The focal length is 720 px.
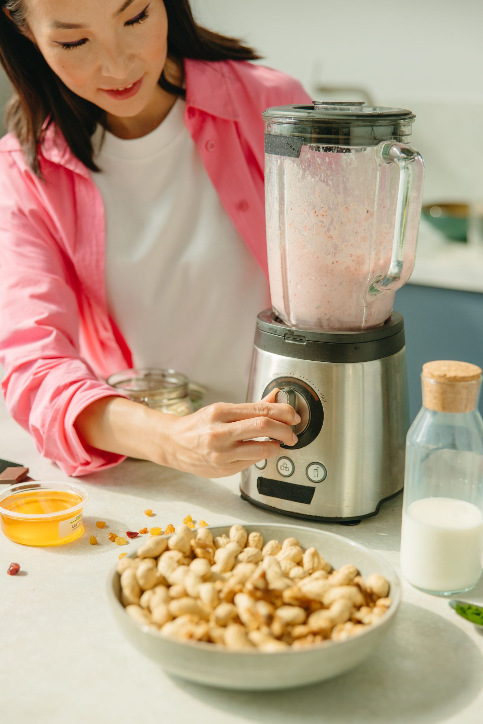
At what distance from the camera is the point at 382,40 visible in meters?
2.37

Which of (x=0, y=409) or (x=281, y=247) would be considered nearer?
(x=281, y=247)

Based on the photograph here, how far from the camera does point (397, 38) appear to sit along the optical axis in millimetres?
2332

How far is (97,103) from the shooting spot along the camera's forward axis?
1.08 m

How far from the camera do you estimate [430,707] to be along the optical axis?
1.91ft

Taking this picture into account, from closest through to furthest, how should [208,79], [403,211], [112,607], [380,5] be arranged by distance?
1. [112,607]
2. [403,211]
3. [208,79]
4. [380,5]

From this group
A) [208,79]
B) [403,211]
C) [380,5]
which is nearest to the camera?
[403,211]

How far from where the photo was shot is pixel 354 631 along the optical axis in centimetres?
59

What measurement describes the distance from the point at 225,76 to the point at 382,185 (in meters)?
0.47

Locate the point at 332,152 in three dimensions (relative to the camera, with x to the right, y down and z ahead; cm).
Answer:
(10, -24, 83)

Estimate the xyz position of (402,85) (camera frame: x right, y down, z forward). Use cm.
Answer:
(53, -91, 238)

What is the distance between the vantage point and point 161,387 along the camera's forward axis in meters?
1.15

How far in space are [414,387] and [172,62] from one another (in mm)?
1018

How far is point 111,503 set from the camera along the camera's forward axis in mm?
939

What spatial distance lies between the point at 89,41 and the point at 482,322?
45.6 inches

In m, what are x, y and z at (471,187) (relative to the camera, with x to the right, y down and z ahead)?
(0.72, -0.54, 2.26)

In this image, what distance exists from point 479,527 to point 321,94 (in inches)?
82.8

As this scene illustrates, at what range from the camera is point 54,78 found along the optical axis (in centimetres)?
116

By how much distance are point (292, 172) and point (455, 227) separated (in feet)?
4.07

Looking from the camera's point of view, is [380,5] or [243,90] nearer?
[243,90]

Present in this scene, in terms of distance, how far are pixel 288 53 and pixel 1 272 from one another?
1.88 m

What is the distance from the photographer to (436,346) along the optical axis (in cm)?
185

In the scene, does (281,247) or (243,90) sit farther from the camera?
(243,90)
